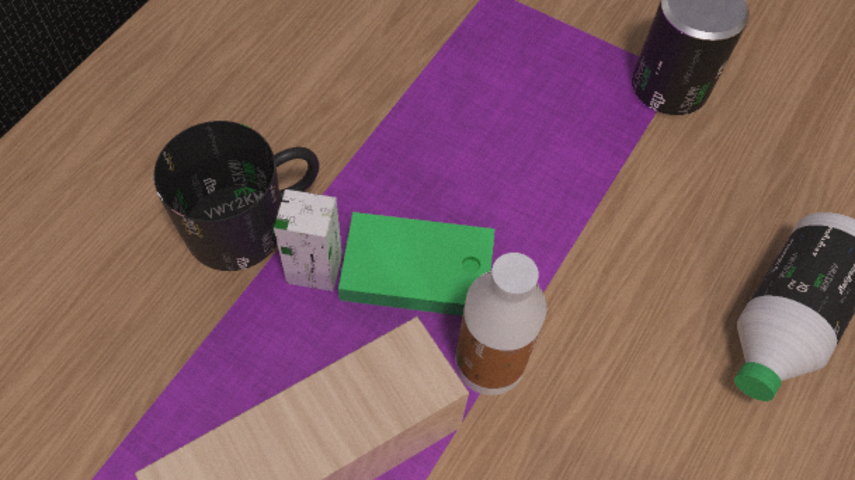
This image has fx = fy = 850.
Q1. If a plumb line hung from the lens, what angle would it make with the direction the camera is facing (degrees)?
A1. Approx. 30°.

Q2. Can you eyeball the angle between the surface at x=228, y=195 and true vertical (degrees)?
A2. Approx. 89°.

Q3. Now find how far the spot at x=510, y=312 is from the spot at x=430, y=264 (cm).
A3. Approx. 15.3 centimeters.

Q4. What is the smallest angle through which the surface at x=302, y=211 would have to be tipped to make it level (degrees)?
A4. Approx. 0°.

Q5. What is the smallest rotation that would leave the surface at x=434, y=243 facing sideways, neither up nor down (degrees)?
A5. Approx. 90°.

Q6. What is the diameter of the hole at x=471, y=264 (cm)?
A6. Approx. 1.6 centimeters.

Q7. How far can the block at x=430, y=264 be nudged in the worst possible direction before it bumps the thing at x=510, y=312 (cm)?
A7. Approx. 1.0 centimeters.

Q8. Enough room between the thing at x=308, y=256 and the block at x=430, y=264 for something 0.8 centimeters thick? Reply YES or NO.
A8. NO.

